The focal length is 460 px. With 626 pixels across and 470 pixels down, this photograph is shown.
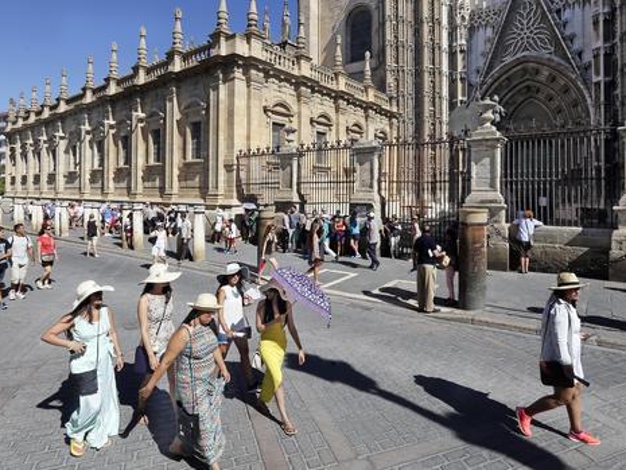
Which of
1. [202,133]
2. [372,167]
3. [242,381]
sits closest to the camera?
[242,381]

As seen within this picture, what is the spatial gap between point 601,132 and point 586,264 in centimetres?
321

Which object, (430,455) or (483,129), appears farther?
(483,129)

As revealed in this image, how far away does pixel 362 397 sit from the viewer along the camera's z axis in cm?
458

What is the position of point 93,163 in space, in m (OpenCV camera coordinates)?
(-14.31, -4.67, 30.25)

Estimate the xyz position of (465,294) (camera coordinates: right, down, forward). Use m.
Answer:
(2.74, 1.06, 8.10)

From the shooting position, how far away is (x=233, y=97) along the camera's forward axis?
1946 centimetres

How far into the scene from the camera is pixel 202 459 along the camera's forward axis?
3.29 meters

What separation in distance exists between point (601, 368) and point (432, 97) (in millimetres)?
25496

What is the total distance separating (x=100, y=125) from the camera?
29.2 metres

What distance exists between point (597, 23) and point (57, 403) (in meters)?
28.6

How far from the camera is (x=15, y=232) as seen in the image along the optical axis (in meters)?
9.28

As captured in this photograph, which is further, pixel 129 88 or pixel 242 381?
pixel 129 88

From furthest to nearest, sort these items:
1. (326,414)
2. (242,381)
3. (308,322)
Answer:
(308,322), (242,381), (326,414)

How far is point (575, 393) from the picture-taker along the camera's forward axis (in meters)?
3.61

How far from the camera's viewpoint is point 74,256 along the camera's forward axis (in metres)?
15.7

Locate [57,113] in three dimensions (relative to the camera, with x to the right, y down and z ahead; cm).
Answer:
(-1881, -893, 3420)

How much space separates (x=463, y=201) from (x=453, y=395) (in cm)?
917

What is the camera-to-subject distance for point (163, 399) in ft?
15.3

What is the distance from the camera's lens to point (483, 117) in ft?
39.1

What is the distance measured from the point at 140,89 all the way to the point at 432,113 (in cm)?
1712

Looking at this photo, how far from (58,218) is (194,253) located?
1125 cm
